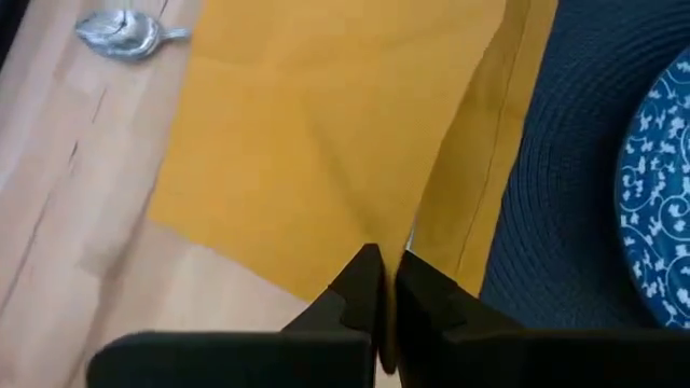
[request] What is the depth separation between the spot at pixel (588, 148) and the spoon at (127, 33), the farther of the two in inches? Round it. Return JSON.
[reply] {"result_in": 2}
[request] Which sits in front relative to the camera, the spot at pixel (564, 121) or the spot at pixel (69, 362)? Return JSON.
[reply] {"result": "spot at pixel (564, 121)"}
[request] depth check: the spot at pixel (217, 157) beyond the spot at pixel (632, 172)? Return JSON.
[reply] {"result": true}
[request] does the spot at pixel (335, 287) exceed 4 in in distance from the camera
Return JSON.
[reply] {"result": false}
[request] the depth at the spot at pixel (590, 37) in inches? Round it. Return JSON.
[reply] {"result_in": 8}
